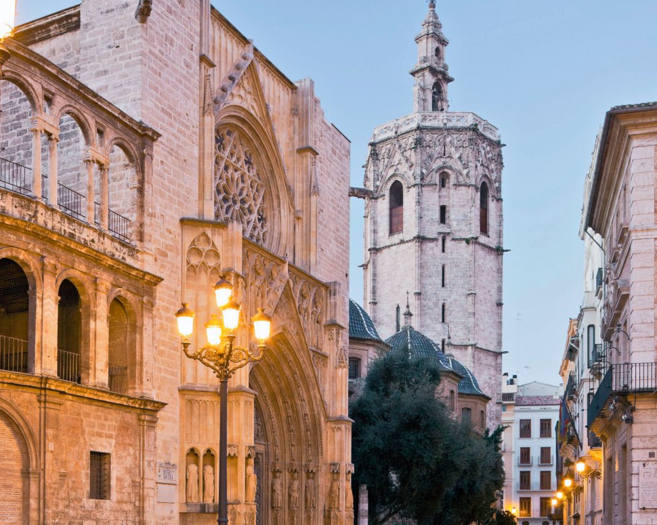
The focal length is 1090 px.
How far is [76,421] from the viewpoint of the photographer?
899 inches

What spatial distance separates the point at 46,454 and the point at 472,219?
59.5 m

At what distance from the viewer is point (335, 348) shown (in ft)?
121

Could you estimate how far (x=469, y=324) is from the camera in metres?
77.1

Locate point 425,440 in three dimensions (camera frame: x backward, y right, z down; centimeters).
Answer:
(-4322, 373, 697)

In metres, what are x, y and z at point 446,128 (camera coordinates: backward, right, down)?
(-79.63, 8.46, -9.75)

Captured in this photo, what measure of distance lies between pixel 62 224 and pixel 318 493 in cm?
1582

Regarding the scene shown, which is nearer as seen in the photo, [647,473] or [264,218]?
[647,473]

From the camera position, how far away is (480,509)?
161ft

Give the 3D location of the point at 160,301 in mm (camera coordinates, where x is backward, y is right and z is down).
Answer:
(-26822, -4170, 965)

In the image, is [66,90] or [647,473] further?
[647,473]

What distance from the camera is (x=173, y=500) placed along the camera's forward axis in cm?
2650

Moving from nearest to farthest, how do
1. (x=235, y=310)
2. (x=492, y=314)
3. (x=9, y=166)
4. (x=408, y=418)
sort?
1. (x=235, y=310)
2. (x=9, y=166)
3. (x=408, y=418)
4. (x=492, y=314)

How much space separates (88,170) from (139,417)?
19.4 feet

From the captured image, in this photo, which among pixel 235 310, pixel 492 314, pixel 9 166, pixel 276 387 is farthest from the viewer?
pixel 492 314

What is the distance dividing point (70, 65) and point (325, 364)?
13.8 m

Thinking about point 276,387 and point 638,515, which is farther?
point 276,387

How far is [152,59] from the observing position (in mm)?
26994

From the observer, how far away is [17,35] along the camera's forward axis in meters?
29.0

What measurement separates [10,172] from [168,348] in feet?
20.2

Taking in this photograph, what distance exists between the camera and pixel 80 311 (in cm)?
2411

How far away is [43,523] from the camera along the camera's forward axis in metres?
21.3

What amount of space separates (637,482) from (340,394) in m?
11.7
